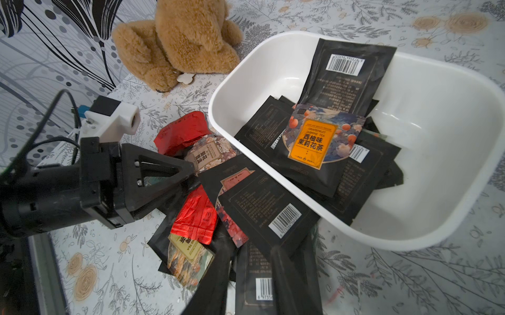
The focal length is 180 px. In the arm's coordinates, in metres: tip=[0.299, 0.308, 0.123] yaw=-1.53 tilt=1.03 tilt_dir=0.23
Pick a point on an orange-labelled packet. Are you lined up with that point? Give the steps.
Orange-labelled packet: at (311, 144)
Where the gripper would land if lowered straight down: (281, 264)
Gap right in the image ~ 0.047 m
Gap up in the image ~ 0.105 m
Image right, in the arm's axes = (cos(yaw), sin(yaw)) = (cos(-1.53), sin(-1.53)) = (0.041, -0.999)
Image up, in the arm's axes = (-sin(yaw), cos(yaw)) = (0.999, 0.041)
Move = gap right * image right + gap up * image up = 0.047 * (0.041, -0.999) + 0.105 * (0.999, 0.041) = (0.107, -0.043) m
Target = tip + move = (0.299, 0.308) + (0.107, -0.043) = (0.406, 0.265) m
Length of the move = sqrt(0.107**2 + (-0.043)**2) = 0.115 m
Lined up (within 0.02 m)? 0.115 >= 0.02, so no
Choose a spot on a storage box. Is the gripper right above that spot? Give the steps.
Storage box: at (450, 168)
Where the gripper would land if lowered straight down: (281, 264)
Gap right in the image ~ 0.152 m
Gap up in the image ~ 0.064 m
Image right, in the arm's axes = (cos(yaw), sin(yaw)) = (cos(-1.53), sin(-1.53)) = (0.041, -0.999)
Image up, in the arm's axes = (-sin(yaw), cos(yaw)) = (0.999, 0.041)
Move = gap right * image right + gap up * image up = 0.152 * (0.041, -0.999) + 0.064 * (0.999, 0.041) = (0.070, -0.149) m
Target = tip + move = (0.299, 0.308) + (0.070, -0.149) = (0.369, 0.159) m
Length of the move = sqrt(0.070**2 + (-0.149)**2) = 0.165 m
Lined up (within 0.02 m)? 0.165 >= 0.02, so no
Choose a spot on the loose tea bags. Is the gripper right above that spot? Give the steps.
Loose tea bags: at (267, 213)
Where the gripper would land if lowered straight down: (281, 264)
Gap right in the image ~ -0.005 m
Gap up in the image ~ 0.042 m
Image right, in the arm's axes = (cos(yaw), sin(yaw)) = (cos(-1.53), sin(-1.53)) = (0.041, -0.999)
Image up, in the arm's axes = (-sin(yaw), cos(yaw)) = (0.999, 0.041)
Move = gap right * image right + gap up * image up = -0.005 * (0.041, -0.999) + 0.042 * (0.999, 0.041) = (0.042, 0.007) m
Target = tip + move = (0.299, 0.308) + (0.042, 0.007) = (0.341, 0.315) m
Length of the move = sqrt(0.042**2 + 0.007**2) = 0.043 m
Lined up (within 0.02 m)? 0.043 >= 0.02, so no
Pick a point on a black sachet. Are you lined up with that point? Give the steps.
Black sachet: at (258, 289)
Where the gripper would land if lowered straight down: (281, 264)
Gap right in the image ~ -0.021 m
Gap up in the image ~ -0.019 m
Image right, in the arm's axes = (cos(yaw), sin(yaw)) = (cos(-1.53), sin(-1.53)) = (0.041, -0.999)
Image up, in the arm's axes = (-sin(yaw), cos(yaw)) = (0.999, 0.041)
Move = gap right * image right + gap up * image up = -0.021 * (0.041, -0.999) + (-0.019) * (0.999, 0.041) = (-0.020, 0.020) m
Target = tip + move = (0.299, 0.308) + (-0.020, 0.020) = (0.279, 0.328) m
Length of the move = sqrt((-0.020)**2 + 0.020**2) = 0.028 m
Lined up (within 0.02 m)? 0.028 >= 0.02, so no
